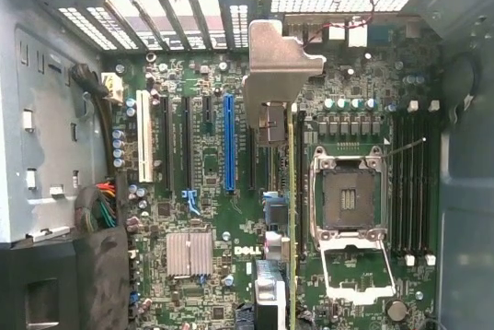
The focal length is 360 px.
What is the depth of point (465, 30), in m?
0.283
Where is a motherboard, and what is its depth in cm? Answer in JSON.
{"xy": [207, 210], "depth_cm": 36.0}
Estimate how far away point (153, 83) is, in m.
0.351
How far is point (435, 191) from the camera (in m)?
0.358
